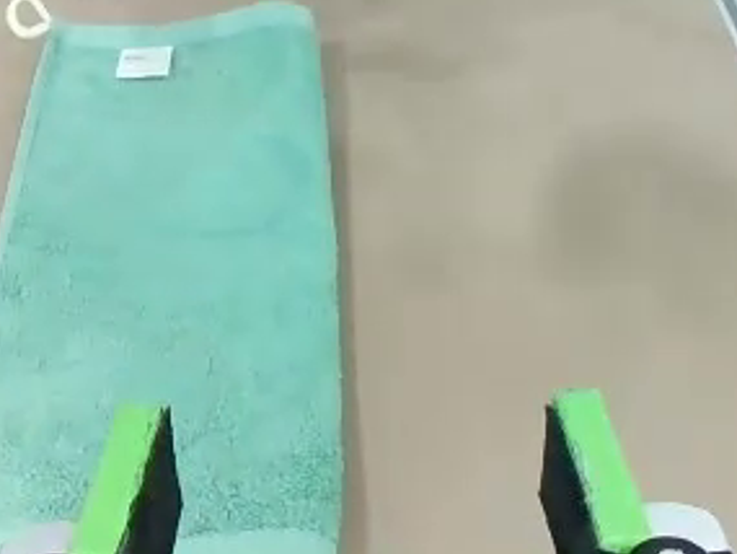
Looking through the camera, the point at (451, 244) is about 487 millimeters away.
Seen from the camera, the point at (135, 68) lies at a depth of 542 millimeters.
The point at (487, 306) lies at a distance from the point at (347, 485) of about 119 millimeters.
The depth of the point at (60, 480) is 387 millimeters.
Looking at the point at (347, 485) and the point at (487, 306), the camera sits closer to the point at (347, 485).
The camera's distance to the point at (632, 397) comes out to 440 millimeters.
